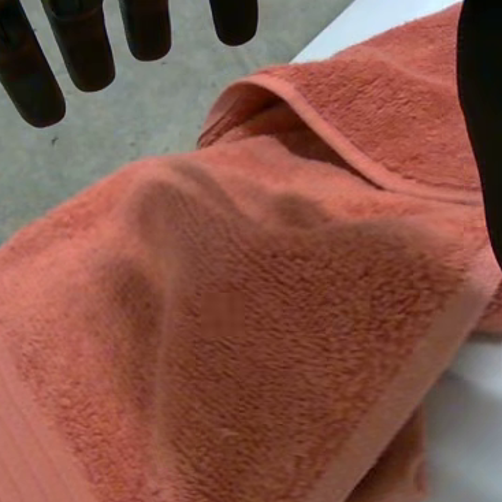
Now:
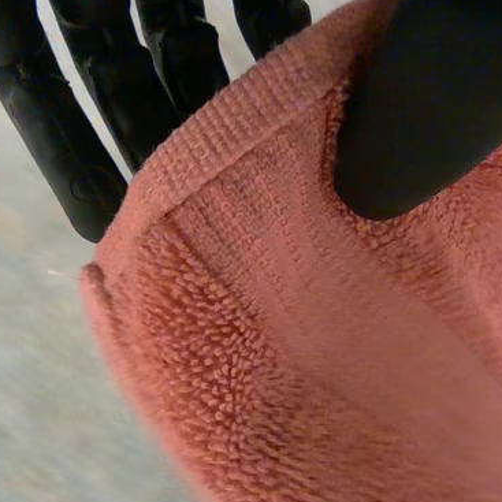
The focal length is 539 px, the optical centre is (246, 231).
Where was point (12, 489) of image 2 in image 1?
out of view
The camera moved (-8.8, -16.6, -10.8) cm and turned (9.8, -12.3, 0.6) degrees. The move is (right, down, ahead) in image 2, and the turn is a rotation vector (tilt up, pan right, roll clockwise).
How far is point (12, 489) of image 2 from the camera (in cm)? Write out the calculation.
Match in image 1: out of view, so can't triangulate
Depth ≈ 55.3 cm
